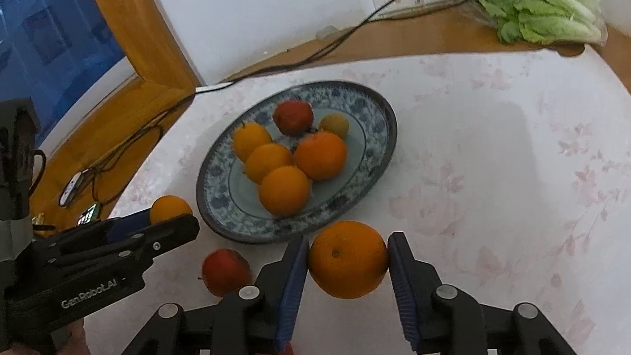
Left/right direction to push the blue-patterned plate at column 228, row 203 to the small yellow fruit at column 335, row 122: right.
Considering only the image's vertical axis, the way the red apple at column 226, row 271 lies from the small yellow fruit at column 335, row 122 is down.
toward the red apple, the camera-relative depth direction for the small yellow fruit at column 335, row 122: closer
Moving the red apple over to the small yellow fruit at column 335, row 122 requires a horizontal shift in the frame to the right.
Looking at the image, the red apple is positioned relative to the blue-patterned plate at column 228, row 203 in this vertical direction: down.
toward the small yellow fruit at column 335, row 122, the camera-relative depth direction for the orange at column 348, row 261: farther
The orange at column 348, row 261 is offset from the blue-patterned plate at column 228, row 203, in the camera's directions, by 10 cm right, 1 cm down and 10 cm back.
